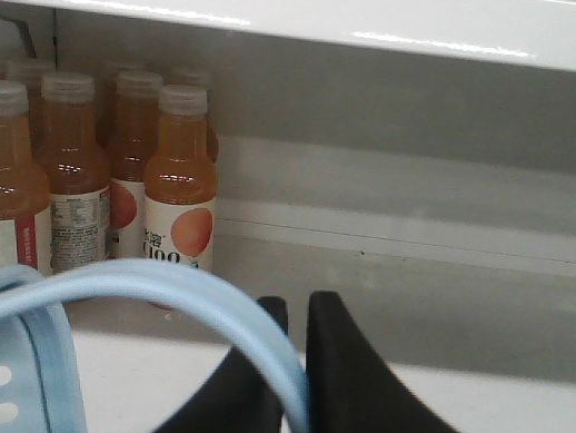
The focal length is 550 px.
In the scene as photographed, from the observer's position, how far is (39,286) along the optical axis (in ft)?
0.381

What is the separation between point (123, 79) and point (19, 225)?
0.159 meters

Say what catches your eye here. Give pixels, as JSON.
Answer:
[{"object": "light blue basket", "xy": [11, 395]}]

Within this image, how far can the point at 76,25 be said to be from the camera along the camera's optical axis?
0.589 m

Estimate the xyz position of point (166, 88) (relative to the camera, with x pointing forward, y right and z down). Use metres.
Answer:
(0.450, -0.101, -0.106)

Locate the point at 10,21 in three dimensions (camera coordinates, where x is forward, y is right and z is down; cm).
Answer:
(55.5, -28.2, -19.8)

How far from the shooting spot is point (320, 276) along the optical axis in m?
0.611

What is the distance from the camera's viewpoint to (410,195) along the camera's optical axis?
643 mm

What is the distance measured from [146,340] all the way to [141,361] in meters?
0.026

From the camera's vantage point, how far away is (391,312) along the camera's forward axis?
56.4 cm

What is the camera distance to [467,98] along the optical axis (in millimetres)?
589

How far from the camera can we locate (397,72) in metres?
0.583

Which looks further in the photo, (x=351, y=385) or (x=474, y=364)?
(x=474, y=364)

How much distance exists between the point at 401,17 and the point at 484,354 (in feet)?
1.265

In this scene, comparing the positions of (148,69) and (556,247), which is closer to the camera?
(148,69)

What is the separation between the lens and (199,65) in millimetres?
597

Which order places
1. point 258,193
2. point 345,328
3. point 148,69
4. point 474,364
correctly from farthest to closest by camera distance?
point 258,193 → point 148,69 → point 474,364 → point 345,328

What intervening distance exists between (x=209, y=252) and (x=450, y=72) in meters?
0.318
